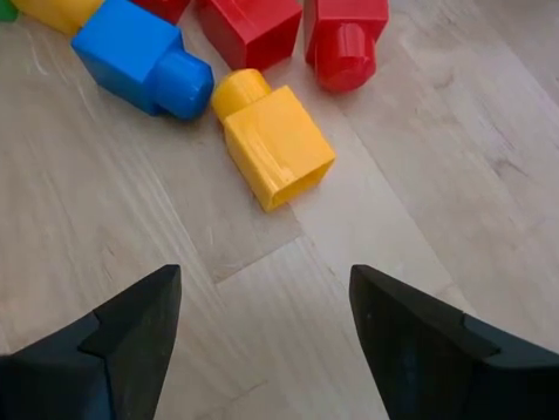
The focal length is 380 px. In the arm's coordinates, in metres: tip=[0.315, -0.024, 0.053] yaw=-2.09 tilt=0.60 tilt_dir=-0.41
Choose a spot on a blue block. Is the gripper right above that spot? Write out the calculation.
Blue block: pixel (127, 45)
Going straight down, the gripper lands at: (264, 288)
Gap right in the image ~ -0.057 m
Gap up in the image ~ 0.101 m
Image right, in the arm's axes = (cos(yaw), sin(yaw)) = (cos(-2.09), sin(-2.09)) = (-0.496, -0.868)
Image up, in the arm's axes = (-sin(yaw), cos(yaw)) = (0.868, -0.496)
Move = gap right * image right + gap up * image up = -0.057 * (-0.496, -0.868) + 0.101 * (0.868, -0.496) = (0.116, -0.001) m
Goal = tip + move = (0.315, -0.024) + (0.116, -0.001) = (0.431, -0.025) m
Distance to move = sqrt(0.116**2 + (-0.001)**2) = 0.116 m
Lined up (within 0.02 m)? 0.116 >= 0.02, so no
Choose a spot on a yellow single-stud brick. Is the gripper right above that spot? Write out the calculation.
Yellow single-stud brick: pixel (280, 150)
Going straight down, the gripper lands at: (264, 288)
Gap right in the image ~ 0.007 m
Gap up in the image ~ 0.052 m
Image right, in the arm's axes = (cos(yaw), sin(yaw)) = (cos(-2.09), sin(-2.09)) = (-0.496, -0.868)
Image up, in the arm's axes = (-sin(yaw), cos(yaw)) = (0.868, -0.496)
Move = gap right * image right + gap up * image up = 0.007 * (-0.496, -0.868) + 0.052 * (0.868, -0.496) = (0.042, -0.032) m
Goal = tip + move = (0.315, -0.024) + (0.042, -0.032) = (0.357, -0.056) m
Distance to move = sqrt(0.042**2 + (-0.032)**2) = 0.053 m
Lined up (within 0.02 m)? 0.053 >= 0.02, so no
